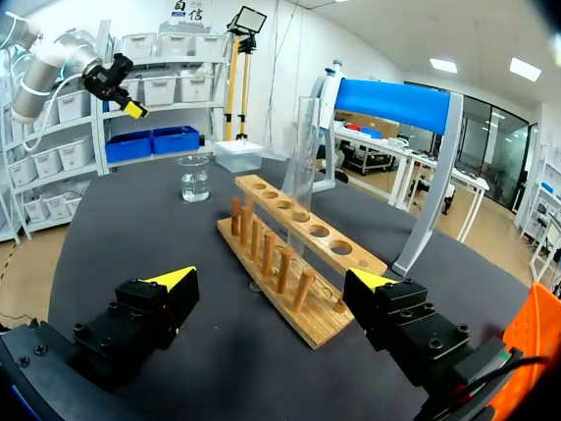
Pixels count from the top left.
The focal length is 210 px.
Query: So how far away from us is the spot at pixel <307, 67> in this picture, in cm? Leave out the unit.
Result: 250.6
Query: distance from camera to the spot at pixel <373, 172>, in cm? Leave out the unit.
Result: 340.5
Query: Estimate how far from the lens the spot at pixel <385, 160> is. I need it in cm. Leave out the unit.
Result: 339.4
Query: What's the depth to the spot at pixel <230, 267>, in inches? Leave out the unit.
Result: 10.3
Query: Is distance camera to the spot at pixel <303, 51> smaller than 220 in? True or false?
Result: true
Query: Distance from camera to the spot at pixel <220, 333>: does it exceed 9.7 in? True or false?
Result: false
